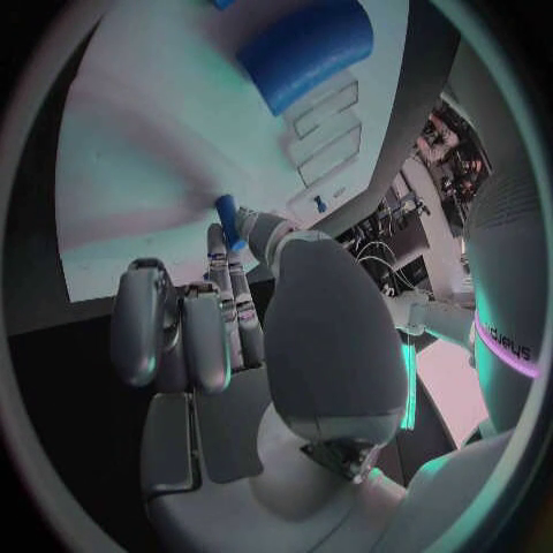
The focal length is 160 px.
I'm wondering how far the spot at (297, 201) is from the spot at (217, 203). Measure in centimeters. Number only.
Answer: 11.4
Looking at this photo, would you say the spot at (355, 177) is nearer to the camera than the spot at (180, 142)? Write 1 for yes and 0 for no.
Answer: 0
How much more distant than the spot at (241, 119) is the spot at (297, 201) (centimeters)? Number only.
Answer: 12.3
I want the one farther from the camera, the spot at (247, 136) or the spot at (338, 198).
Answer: spot at (338, 198)
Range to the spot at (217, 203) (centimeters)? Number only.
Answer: 13.5
